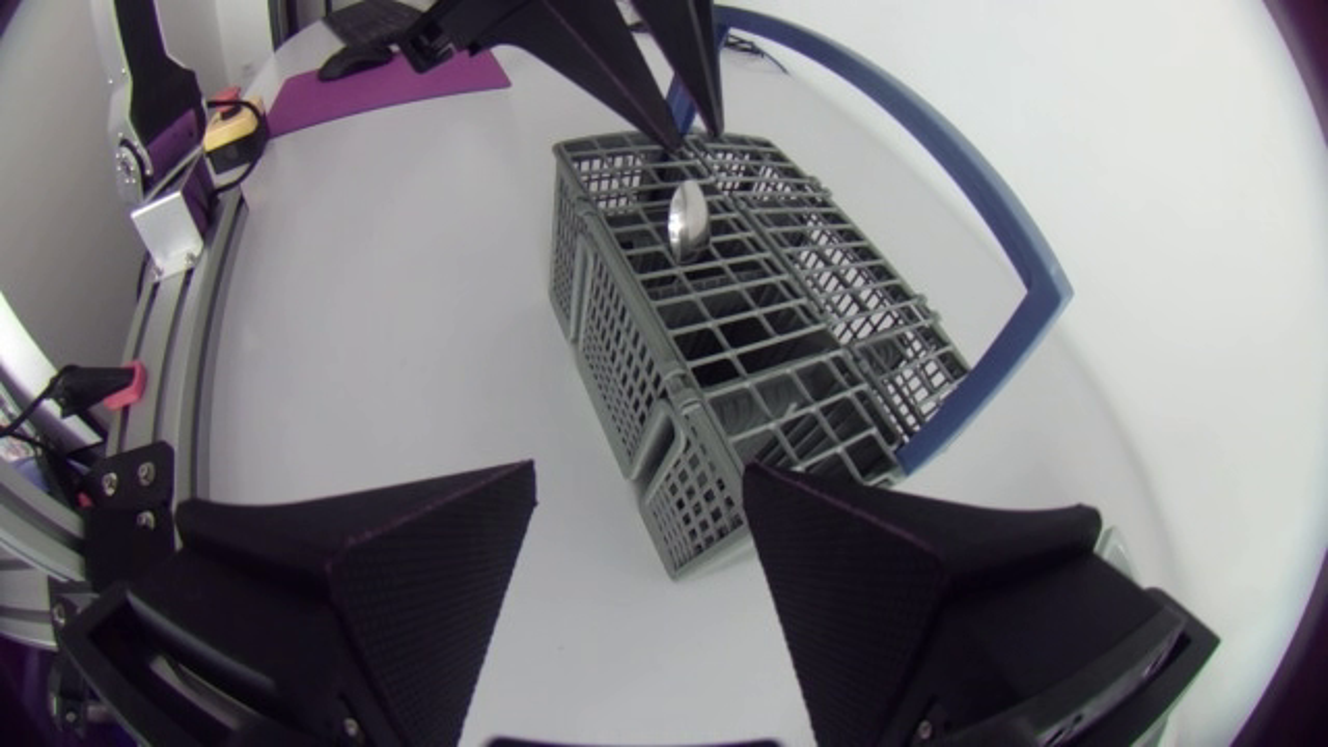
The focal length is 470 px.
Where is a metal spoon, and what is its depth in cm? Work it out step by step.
Location: (689, 210)
Edge pixels: (688, 179), (688, 258)
Apparent size = 258 − 179 = 79 px
True size ≈ 3.3 cm
Depth = focal length × true size ÷ apparent size = 470 × 3.3 ÷ 79 = 19.6 cm
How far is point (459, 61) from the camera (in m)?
0.571
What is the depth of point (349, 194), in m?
0.359
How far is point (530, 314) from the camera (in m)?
0.315
